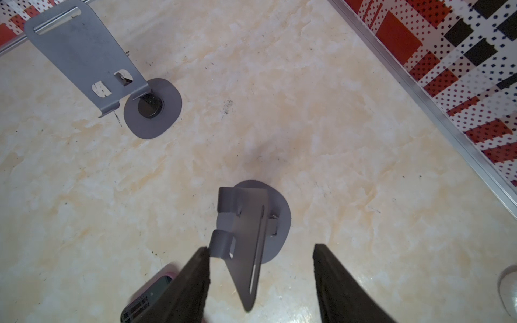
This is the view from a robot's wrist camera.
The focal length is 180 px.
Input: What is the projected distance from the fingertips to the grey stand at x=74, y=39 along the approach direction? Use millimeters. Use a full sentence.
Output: The gripper's remaining advance to be level with the grey stand at x=74, y=39 is 130 millimeters.
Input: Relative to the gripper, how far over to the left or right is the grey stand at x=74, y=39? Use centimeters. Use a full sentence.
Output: The left-right offset of the grey stand at x=74, y=39 with respect to the end effector is 17.3 centimeters left.
